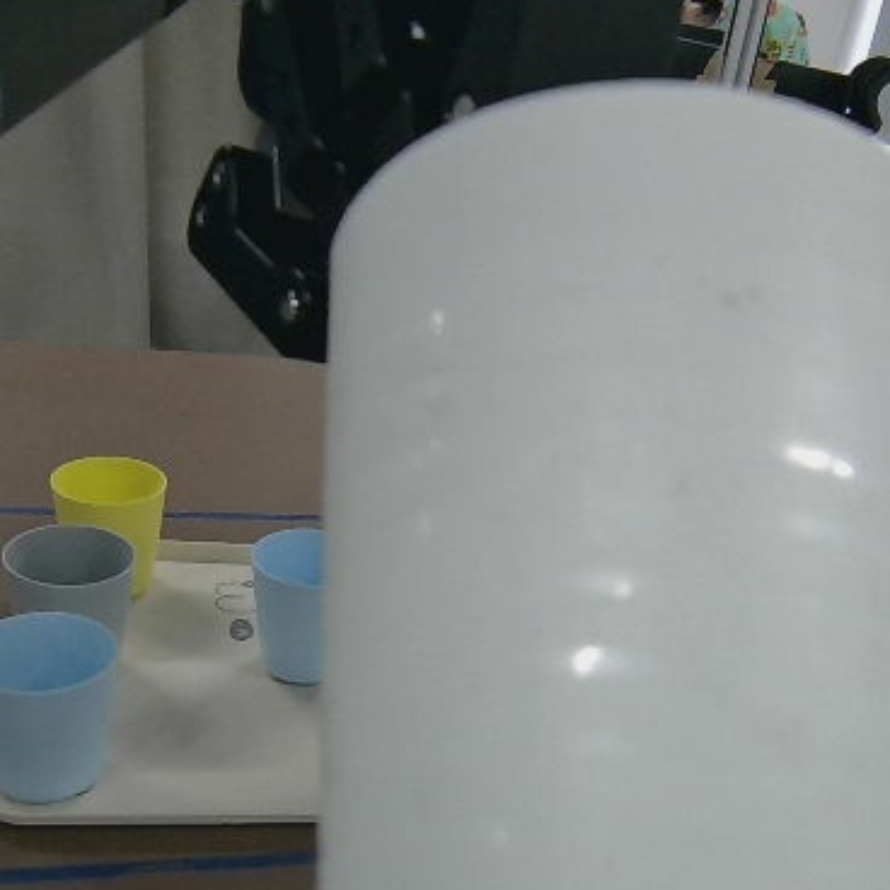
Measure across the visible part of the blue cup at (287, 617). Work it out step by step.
Physical size ~ 10.2 cm
Endpoints: (287, 530), (287, 680)
Size in the image = 680 - 530 = 150 px
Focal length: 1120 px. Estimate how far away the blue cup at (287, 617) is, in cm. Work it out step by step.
Distance = focal length * physical size / size in the image = 1120 * 10.2 / 150 = 76.2 cm
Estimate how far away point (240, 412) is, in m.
1.13
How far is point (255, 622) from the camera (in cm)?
80.1
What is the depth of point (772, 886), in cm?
11.5
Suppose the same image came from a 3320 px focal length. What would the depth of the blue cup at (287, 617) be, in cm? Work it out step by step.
Distance = focal length * physical size / size in the image = 3320 * 10.2 / 150 = 225.8 cm
